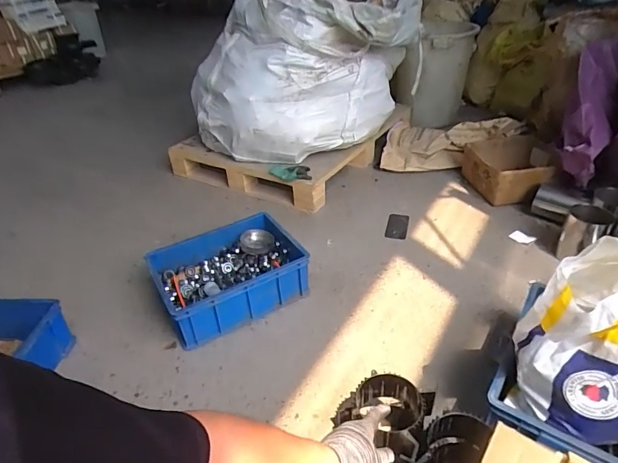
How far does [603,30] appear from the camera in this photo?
1.735 meters

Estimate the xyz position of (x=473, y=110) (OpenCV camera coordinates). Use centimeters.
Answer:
(90.7, -66.8, 233.3)

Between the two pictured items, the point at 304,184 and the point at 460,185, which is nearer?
the point at 304,184

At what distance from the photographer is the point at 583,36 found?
5.749 feet

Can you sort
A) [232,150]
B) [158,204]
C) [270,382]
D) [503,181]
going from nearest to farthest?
[270,382], [503,181], [232,150], [158,204]

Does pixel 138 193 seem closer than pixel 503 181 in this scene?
No

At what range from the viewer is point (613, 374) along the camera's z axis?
2.216 feet

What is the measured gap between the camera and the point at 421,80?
1.999 m

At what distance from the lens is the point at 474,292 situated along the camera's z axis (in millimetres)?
1217

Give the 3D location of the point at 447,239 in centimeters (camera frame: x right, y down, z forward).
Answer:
(47.2, 2.8, 144.0)

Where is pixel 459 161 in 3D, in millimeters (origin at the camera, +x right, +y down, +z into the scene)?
(626, -288, 1755)

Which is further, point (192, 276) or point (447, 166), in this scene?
point (447, 166)

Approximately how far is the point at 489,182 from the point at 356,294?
71.2 centimetres

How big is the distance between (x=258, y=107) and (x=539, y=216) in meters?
1.065

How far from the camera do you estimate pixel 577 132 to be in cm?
134.7

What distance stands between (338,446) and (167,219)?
4.276ft

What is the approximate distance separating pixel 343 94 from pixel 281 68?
0.246m

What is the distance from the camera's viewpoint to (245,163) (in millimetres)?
1627

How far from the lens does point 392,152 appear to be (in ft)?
5.974

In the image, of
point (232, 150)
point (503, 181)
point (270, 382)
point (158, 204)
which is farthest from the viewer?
point (158, 204)

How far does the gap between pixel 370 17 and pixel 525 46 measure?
113.5 centimetres

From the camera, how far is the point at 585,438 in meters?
0.709

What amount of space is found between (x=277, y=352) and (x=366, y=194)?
78.9cm
